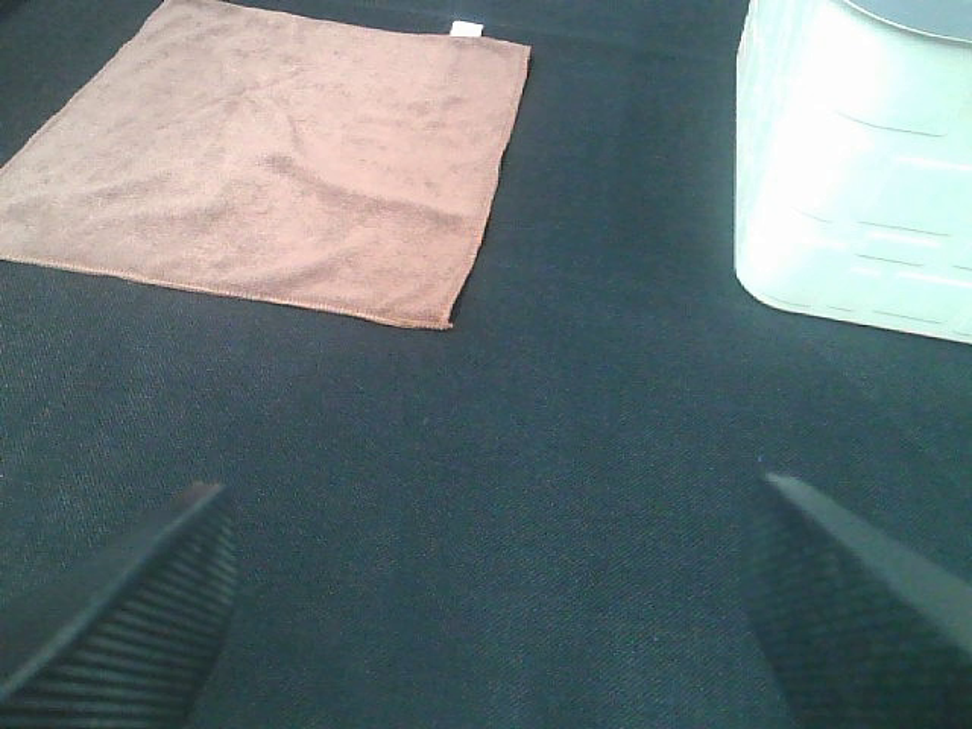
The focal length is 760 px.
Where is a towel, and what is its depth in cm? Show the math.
Location: (275, 152)
Opposite edges: (54, 116), (494, 191)
Size in pixels = sqrt((494 - 54)^2 + (191 - 116)^2) = 446 px
True size: about 33.2 cm
Depth = focal length * true size / size in pixels = 760 * 33.2 / 446 = 56.6 cm
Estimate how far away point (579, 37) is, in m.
0.662
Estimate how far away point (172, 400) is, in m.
0.420
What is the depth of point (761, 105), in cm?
48.1
